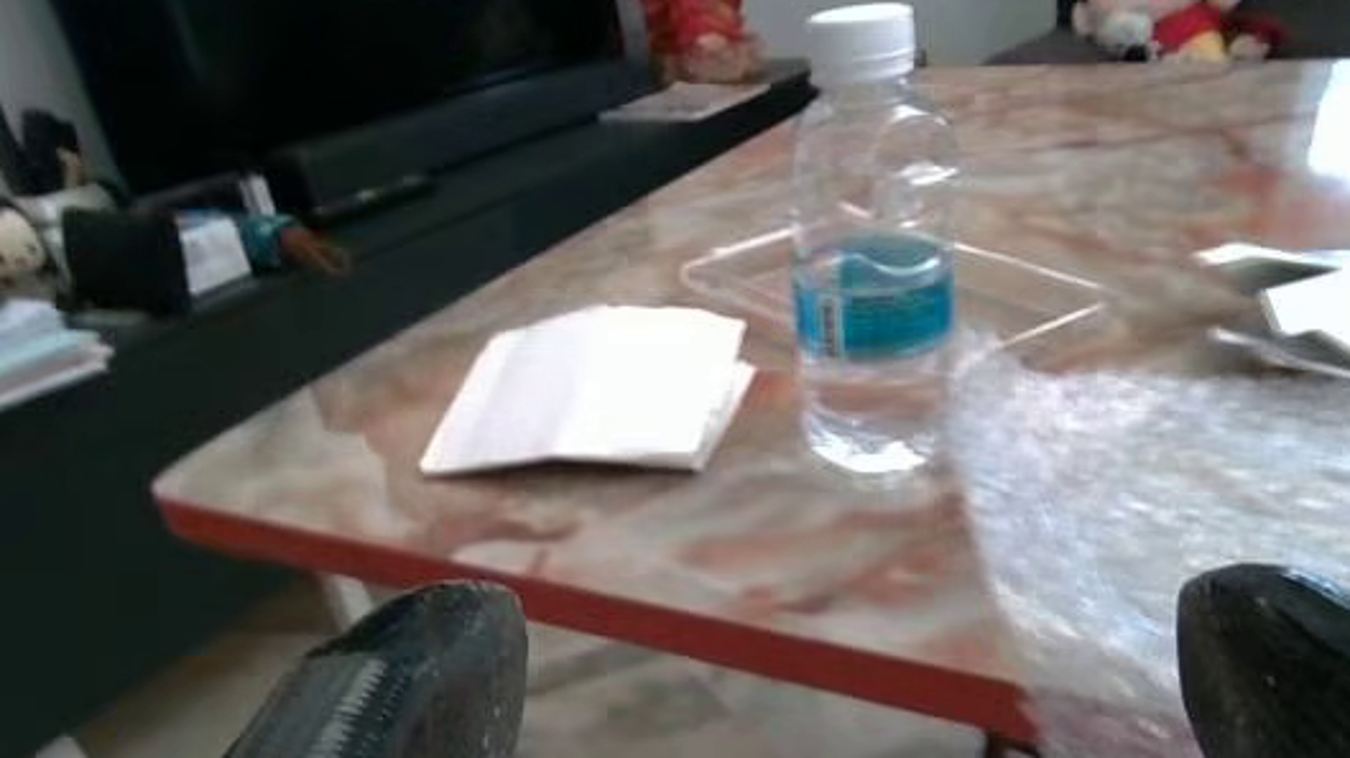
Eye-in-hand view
Please work out how wide the bottle is. I need it in m. Return JSON.
Answer:
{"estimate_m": 0.046}
Check the length of the bottle. I need it in m. Return JSON.
Answer:
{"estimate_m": 0.137}
What is the depth value of the bottle? I need it in m. Return JSON.
Answer:
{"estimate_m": 0.299}
